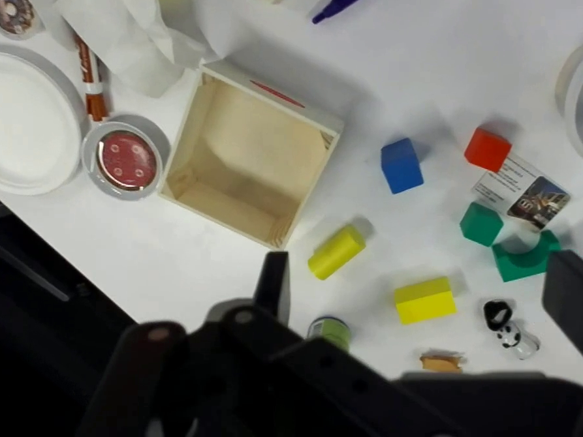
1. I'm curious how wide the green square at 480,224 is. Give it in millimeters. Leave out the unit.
36
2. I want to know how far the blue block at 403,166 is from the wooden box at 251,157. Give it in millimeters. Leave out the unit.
165
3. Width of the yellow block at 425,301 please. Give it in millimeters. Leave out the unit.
40
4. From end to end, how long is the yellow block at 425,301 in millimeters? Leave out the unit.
61
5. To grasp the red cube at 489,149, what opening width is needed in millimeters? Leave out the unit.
35
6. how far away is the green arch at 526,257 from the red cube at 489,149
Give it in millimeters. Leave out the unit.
132
